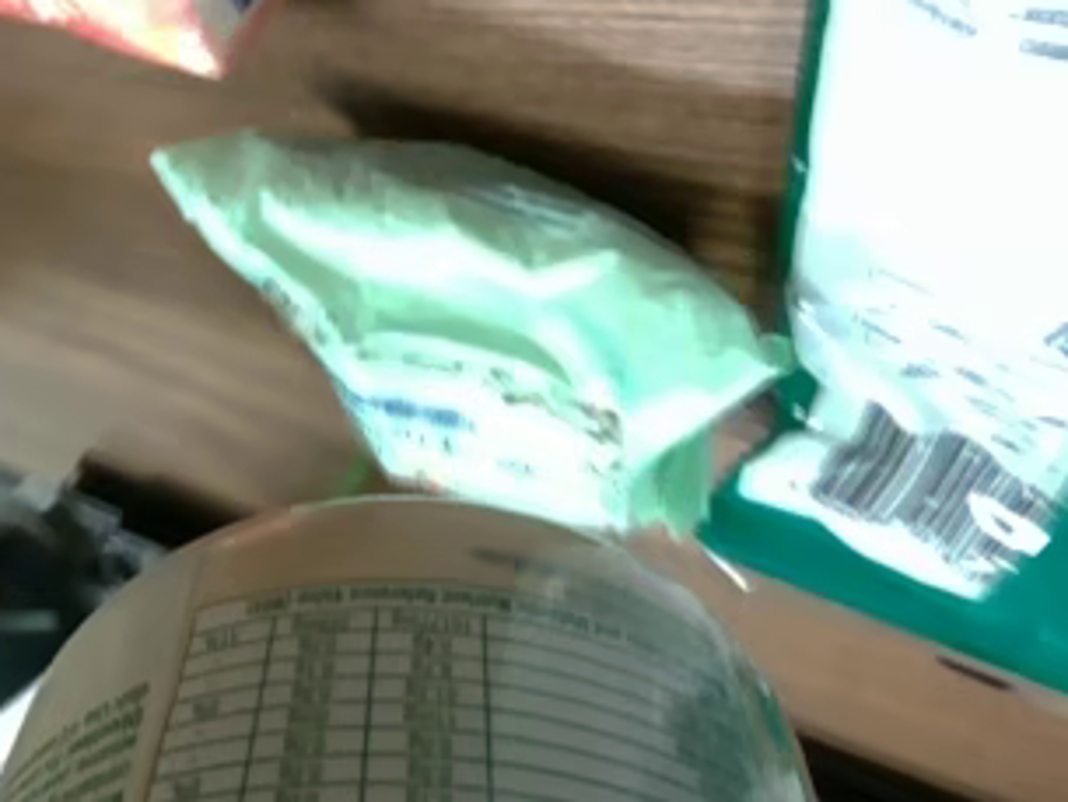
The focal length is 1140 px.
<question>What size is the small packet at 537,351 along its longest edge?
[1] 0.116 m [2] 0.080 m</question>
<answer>1</answer>
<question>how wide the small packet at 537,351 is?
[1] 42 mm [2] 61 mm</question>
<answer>2</answer>
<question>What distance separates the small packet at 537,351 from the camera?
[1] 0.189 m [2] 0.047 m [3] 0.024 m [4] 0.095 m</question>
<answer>1</answer>
